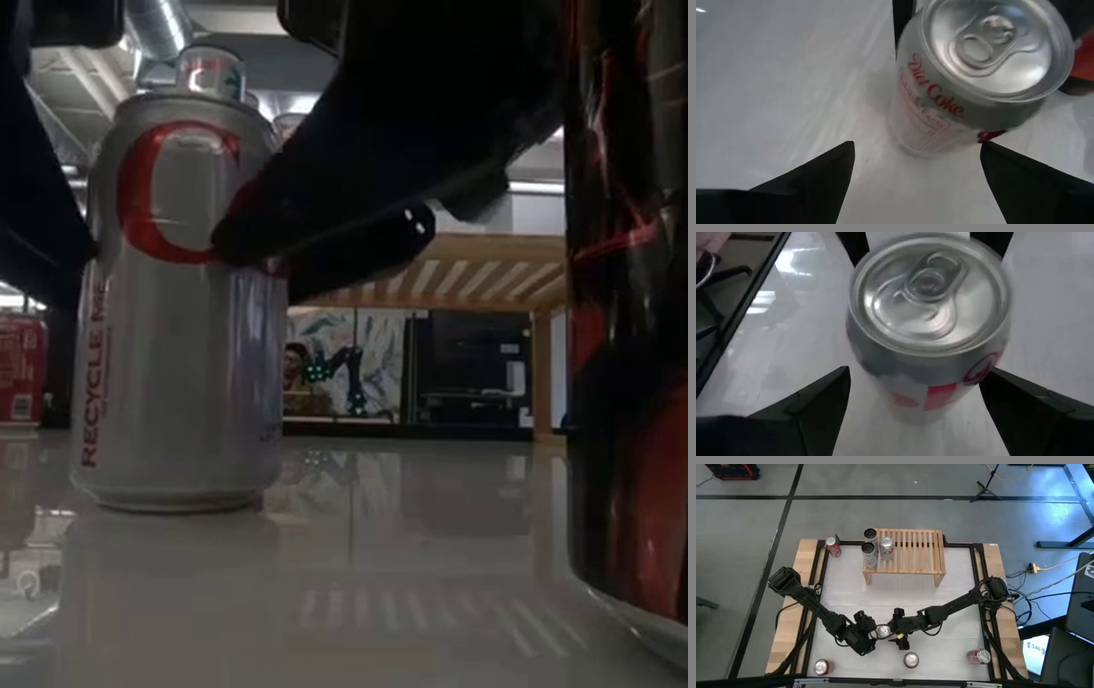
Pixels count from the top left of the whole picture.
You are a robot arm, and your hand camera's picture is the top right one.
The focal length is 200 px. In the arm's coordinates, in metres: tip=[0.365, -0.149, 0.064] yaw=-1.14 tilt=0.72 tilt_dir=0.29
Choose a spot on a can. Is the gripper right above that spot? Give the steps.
Can: at (976, 74)
Spot straight below the gripper: (899, 164)
Gap right in the picture: about 0.013 m
Gap up in the picture: about 0.017 m
Picture right, in the arm's axes = (cos(yaw), sin(yaw)) = (cos(-1.14), sin(-1.14)) = (0.418, -0.909)
Picture up, in the arm's axes = (-sin(yaw), cos(yaw)) = (0.909, 0.418)
Move = gap right * picture right + gap up * picture up = 0.013 * (0.418, -0.909) + 0.017 * (0.909, 0.418) = (0.021, -0.005) m
Target = tip + move = (0.365, -0.149) + (0.021, -0.005) = (0.386, -0.154) m
Distance to move = sqrt(0.021^2 + (-0.005)^2) = 0.022 m
Lined up (within 0.02 m)? 0.022 >= 0.02, so no
